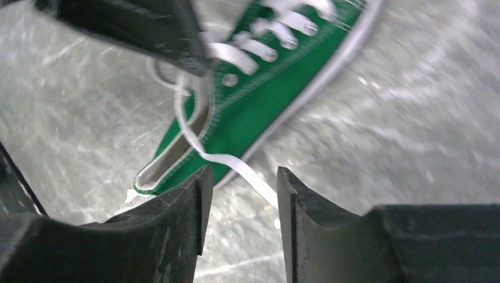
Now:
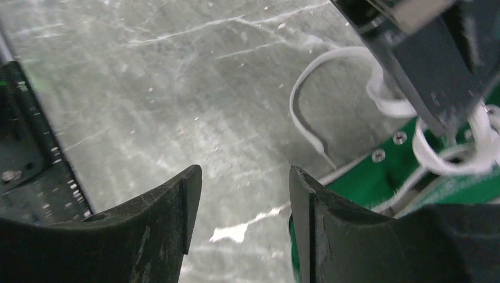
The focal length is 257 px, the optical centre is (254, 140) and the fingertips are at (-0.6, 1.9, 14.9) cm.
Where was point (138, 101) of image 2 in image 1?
[56, 104]
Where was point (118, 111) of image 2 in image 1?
[44, 116]
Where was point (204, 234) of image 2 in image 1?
[121, 197]
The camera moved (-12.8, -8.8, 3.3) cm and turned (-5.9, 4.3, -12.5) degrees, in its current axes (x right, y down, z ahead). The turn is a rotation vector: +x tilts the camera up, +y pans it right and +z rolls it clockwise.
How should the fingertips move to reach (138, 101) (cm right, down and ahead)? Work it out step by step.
Match in image 1: (56, 104)
Lens distortion: small
With the camera's turn undone = (56, 104) rotated by (5.9, -4.3, 12.5) degrees = (34, 25)
Disparity in x = 34 - 138 = -104 px
Pixels from centre = 34 - 254 = -220 px
Depth = (focal length * move right - pixels from centre * move ahead) / disparity = (257 * (-12.8) - (-220) * 3.3) / (-104) = (-3289.6 - (-726)) / (-104) = -2563.6 / (-104) = 24.6 cm
Right of the camera = (x - centre x) * depth / focal length = (138 - 254) * 24.6 / 257 = -11.1 cm
Down from the camera = (y - centre y) * depth / focal length = (101 - 140) * 24.6 / 257 = -3.7 cm
From the fingertips = (right, down, depth) - fingertips = (-11.1, -3.7, 24.6) - (-0.6, 1.9, 14.9) = (-10.5, -5.6, 9.7) cm
Between the fingers? no
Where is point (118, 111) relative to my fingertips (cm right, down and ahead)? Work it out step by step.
Match in image 1: (44, 116)
Lens distortion: small
With the camera's turn undone = (44, 116) rotated by (5.9, -4.3, 12.5) degrees = (18, 35)
Disparity in x = 18 - 118 = -100 px
Pixels from centre = 18 - 254 = -236 px
Depth = (focal length * move right - pixels from centre * move ahead) / disparity = (257 * (-12.8) - (-236) * 3.3) / (-100) = (-3289.6 - (-778.8)) / (-100) = -2510.8 / (-100) = 25.1 cm
Right of the camera: about -13.5 cm
Down from the camera: about -2.8 cm
From the fingertips = (right, down, depth) - fingertips = (-13.5, -2.8, 25.1) - (-0.6, 1.9, 14.9) = (-12.9, -4.7, 10.2) cm
Between the fingers? no
